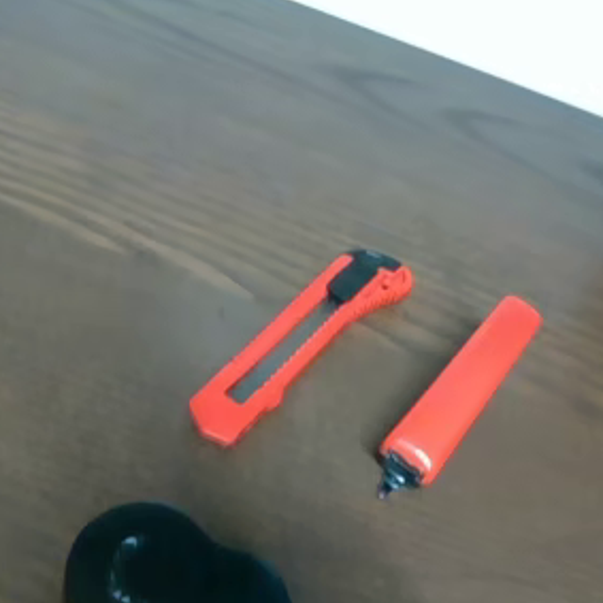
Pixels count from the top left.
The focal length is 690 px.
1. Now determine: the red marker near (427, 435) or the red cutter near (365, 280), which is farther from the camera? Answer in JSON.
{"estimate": "red cutter"}
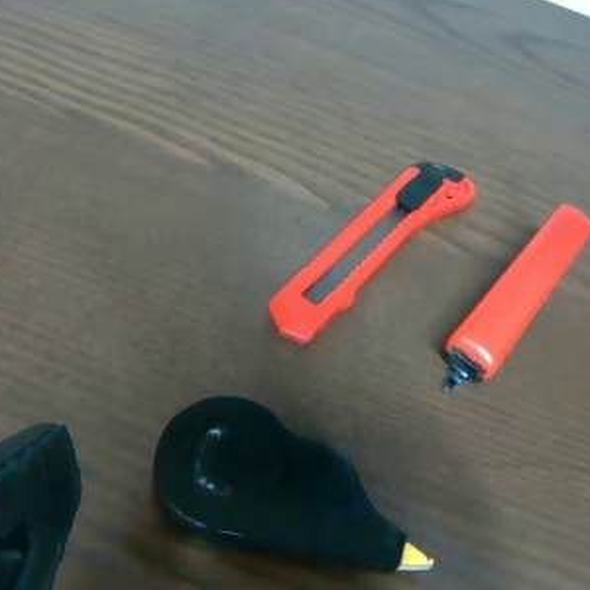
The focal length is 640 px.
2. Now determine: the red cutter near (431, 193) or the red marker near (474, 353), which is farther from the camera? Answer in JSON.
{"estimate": "red cutter"}
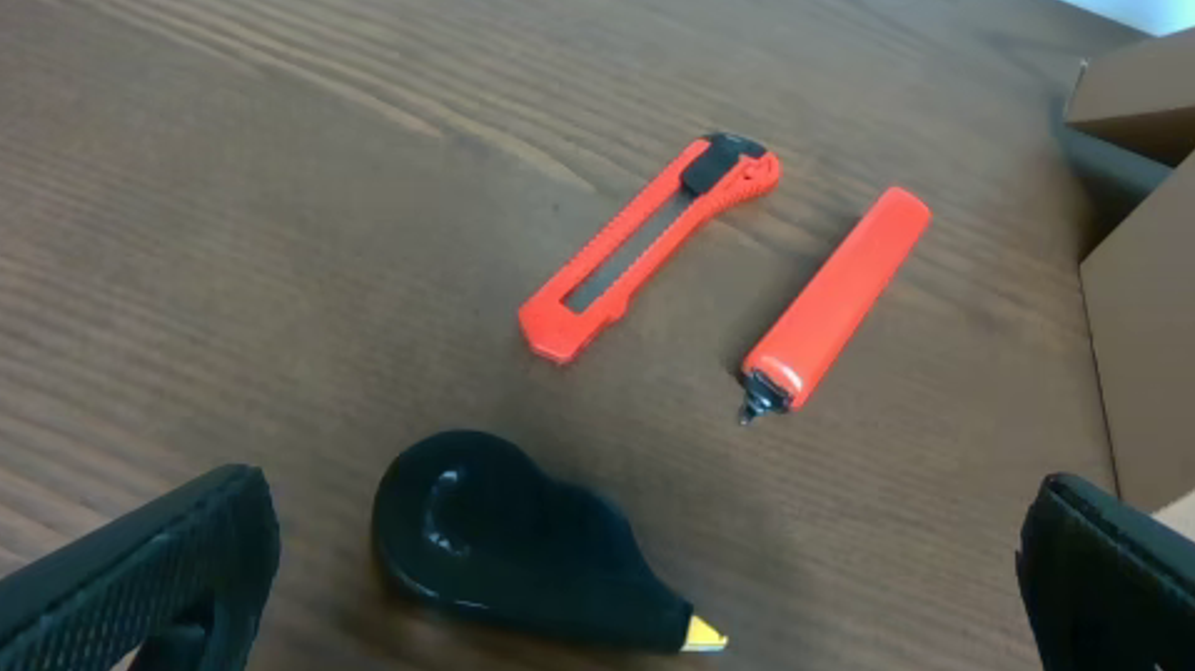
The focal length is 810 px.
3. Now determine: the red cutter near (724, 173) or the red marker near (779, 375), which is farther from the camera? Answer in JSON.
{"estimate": "red cutter"}
